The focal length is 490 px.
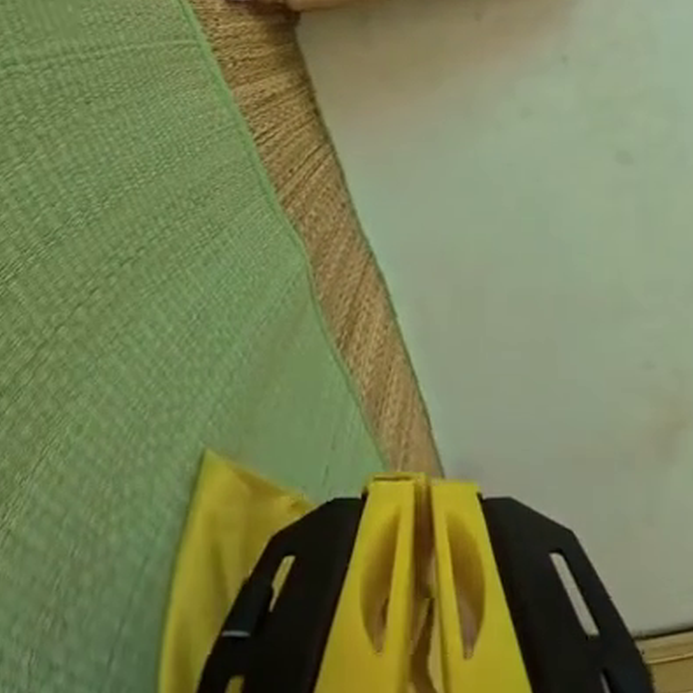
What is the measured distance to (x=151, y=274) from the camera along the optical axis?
29.5 cm

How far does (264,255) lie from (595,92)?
20.07 inches

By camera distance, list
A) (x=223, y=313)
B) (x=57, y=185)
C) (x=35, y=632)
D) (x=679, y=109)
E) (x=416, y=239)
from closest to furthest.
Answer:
(x=35, y=632) → (x=57, y=185) → (x=223, y=313) → (x=679, y=109) → (x=416, y=239)

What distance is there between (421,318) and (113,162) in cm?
65.1

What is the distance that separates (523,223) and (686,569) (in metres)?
1.228

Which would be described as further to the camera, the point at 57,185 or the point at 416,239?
the point at 416,239

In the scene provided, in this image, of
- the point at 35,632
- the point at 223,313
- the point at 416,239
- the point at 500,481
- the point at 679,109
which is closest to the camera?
the point at 35,632

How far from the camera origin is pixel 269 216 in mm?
460

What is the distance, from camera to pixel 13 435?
0.597ft

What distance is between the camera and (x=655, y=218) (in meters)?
0.671

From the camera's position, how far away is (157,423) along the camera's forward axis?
0.876ft

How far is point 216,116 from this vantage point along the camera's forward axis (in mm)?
399

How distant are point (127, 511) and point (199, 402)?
3.66 inches

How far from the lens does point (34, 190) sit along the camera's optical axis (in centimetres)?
21.9

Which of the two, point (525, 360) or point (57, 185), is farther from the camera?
point (525, 360)

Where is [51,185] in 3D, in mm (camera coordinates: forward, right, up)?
(230, -148, 90)

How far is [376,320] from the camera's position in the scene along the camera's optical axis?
732mm

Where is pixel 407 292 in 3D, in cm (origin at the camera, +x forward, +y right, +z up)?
(84.5, 10.1, 9.4)

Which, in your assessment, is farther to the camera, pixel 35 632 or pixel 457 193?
pixel 457 193

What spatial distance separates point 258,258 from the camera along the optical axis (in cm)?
42.7

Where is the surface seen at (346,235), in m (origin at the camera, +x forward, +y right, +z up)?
(0.676, -0.002, 0.150)

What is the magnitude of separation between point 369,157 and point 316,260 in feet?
0.863

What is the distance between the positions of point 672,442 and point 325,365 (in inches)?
33.03
